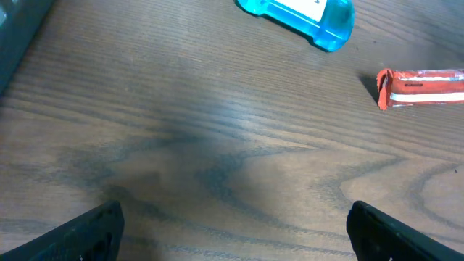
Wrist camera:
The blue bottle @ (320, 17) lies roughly 9 in from the fingertips.
